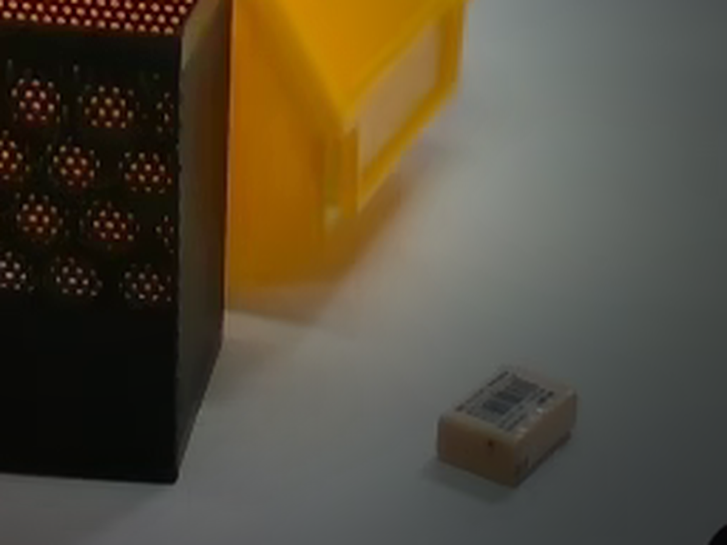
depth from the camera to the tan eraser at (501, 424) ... 41.0 centimetres
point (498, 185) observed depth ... 56.9 centimetres
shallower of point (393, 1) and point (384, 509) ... point (384, 509)
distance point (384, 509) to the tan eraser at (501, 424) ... 3.5 centimetres
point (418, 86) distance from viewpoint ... 53.0 centimetres
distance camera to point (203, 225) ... 40.4 centimetres
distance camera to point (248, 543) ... 38.4 centimetres
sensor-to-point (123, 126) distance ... 36.5 centimetres
